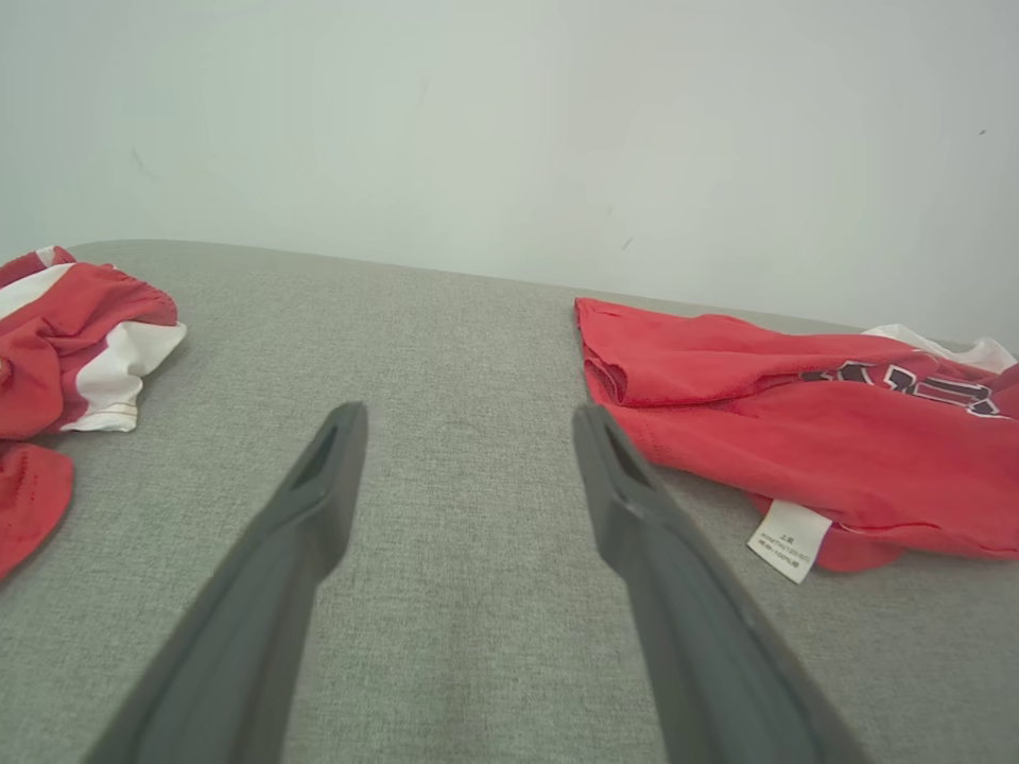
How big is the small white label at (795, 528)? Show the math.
True size ≈ 3.1 cm
Opposite edges: (772, 566), (808, 508)
Apparent size = √((808 − 772)² + (566 − 508)²) = 68 px
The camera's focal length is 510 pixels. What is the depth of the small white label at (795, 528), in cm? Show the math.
Depth = focal length × true size ÷ apparent size = 510 × 3.1 ÷ 68 = 23.2 cm
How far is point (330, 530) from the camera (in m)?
0.081
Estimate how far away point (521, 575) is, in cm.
20.4
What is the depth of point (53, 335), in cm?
23.5
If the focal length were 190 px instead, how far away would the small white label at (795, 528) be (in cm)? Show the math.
Depth = focal length × true size ÷ apparent size = 190 × 3.1 ÷ 68 = 8.7 cm
